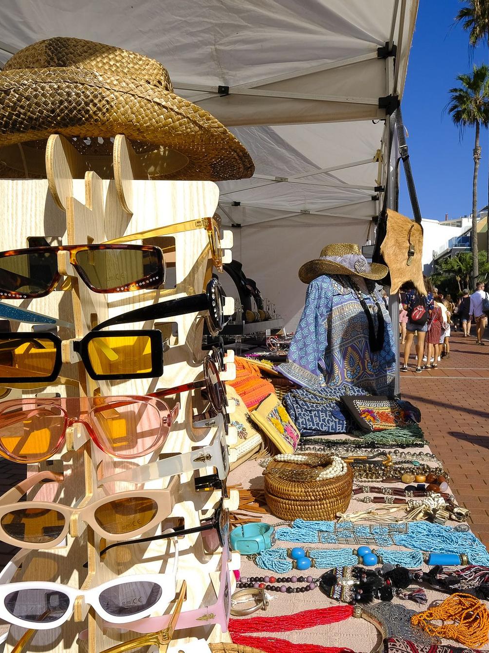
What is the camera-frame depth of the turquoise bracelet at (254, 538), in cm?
235.2
